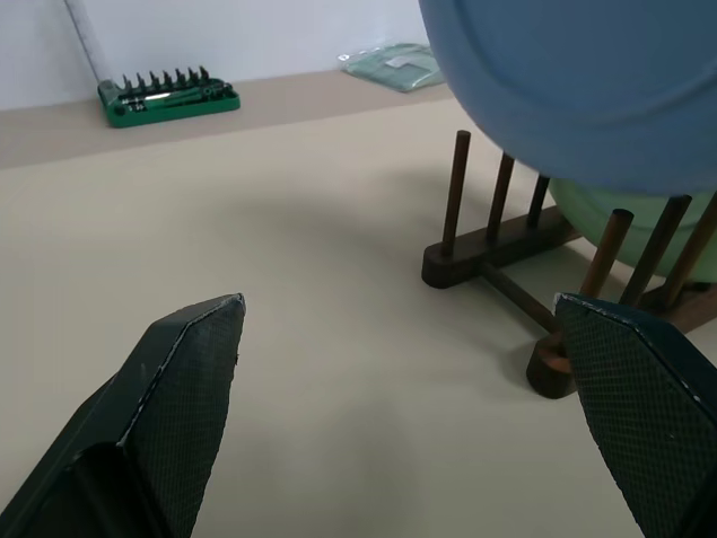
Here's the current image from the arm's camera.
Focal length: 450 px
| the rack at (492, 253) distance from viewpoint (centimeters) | 28.4 |
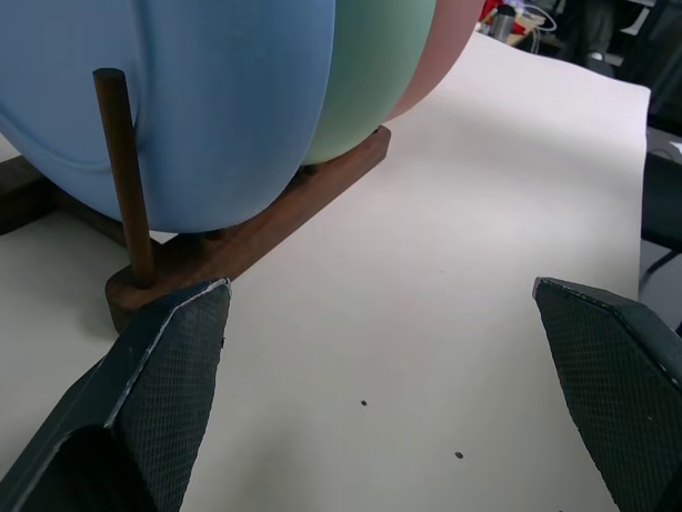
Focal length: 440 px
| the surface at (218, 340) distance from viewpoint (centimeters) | 9.1 |
